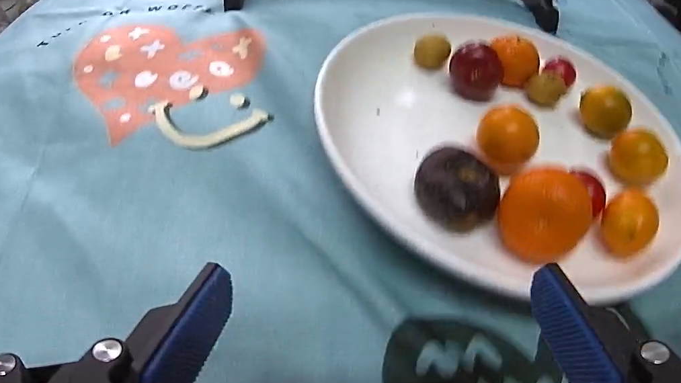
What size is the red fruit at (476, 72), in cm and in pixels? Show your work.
Actual size ≈ 4.1 cm
Opposite edges: (476, 42), (476, 101)
Size in the image = 101 - 42 = 59 px
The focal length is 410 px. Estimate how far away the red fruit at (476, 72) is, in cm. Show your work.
Distance from the camera = focal length × actual size / size in the image = 410 × 4.1 / 59 = 28.5 cm
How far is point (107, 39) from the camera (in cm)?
27.6
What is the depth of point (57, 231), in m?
0.166
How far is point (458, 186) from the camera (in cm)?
19.4
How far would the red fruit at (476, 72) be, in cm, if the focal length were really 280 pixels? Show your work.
Distance from the camera = focal length × actual size / size in the image = 280 × 4.1 / 59 = 19.5 cm
